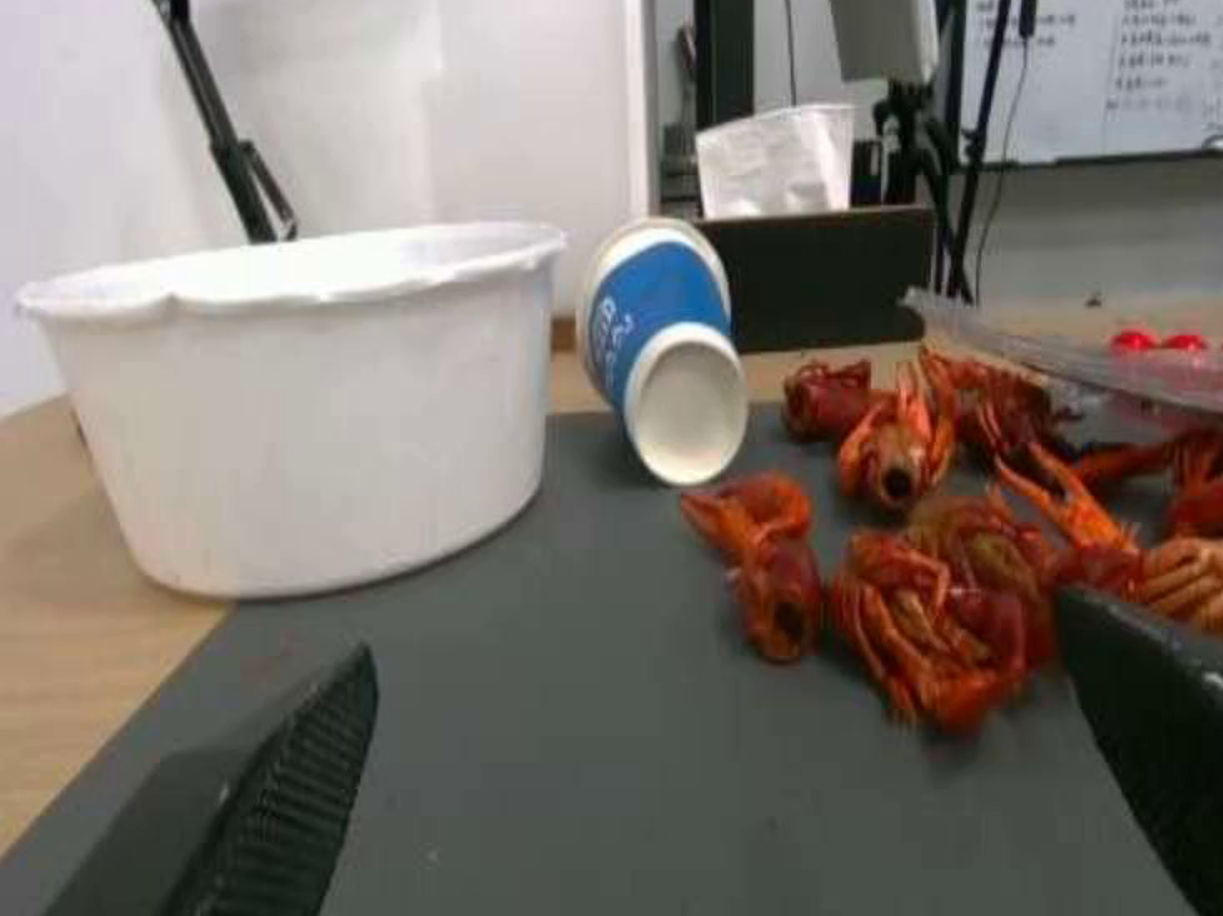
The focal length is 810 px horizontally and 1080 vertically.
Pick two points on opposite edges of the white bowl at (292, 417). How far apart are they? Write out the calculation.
True span ≈ 18.1 cm
Opposite edges: (88, 442), (545, 387)
Span in pixels = √((545 − 88)² + (442 − 387)²) = 460 px
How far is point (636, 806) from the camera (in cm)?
20.9
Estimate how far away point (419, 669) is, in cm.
27.3
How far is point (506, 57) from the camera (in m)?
0.663
